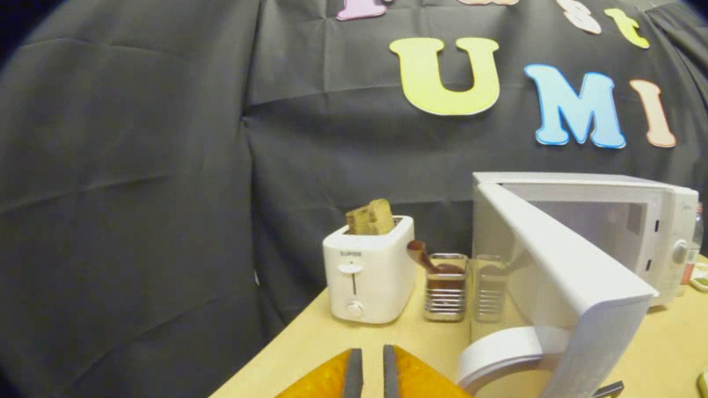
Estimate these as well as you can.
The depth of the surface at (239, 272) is 0.801 m.
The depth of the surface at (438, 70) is 0.797 m.
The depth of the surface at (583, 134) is 0.677 m.
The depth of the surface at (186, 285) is 0.608 m.
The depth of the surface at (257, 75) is 0.873 m.
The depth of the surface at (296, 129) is 0.869 m.
